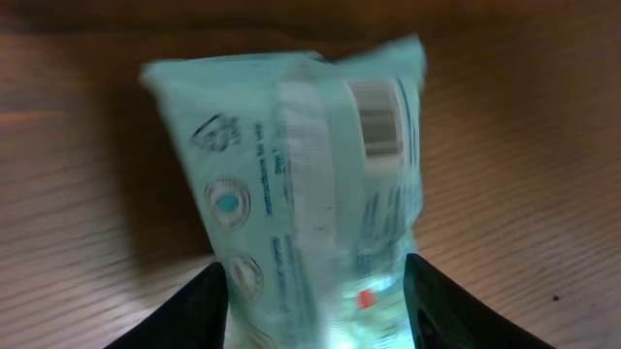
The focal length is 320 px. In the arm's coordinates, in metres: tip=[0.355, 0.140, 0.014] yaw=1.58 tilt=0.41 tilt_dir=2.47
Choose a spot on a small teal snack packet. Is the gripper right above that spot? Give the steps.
Small teal snack packet: at (292, 124)
Going straight down, the gripper lands at: (306, 288)
Offset right in the picture ≈ -0.007 m
Offset up in the picture ≈ 0.048 m
Picture right, in the arm's axes = (cos(yaw), sin(yaw)) = (cos(1.58), sin(1.58)) = (-0.009, 1.000)
Picture up, in the arm's axes = (-sin(yaw), cos(yaw)) = (-1.000, -0.009)
Move = offset right × picture right + offset up × picture up = -0.007 × (-0.009, 1.000) + 0.048 × (-1.000, -0.009) = (-0.048, -0.007) m
Goal = tip + move = (0.355, 0.140) + (-0.048, -0.007) = (0.307, 0.133) m
Distance to move = √((-0.048)² + (-0.007)²) = 0.049 m
Lined up (within 0.02 m)? 0.049 ≥ 0.02, so no
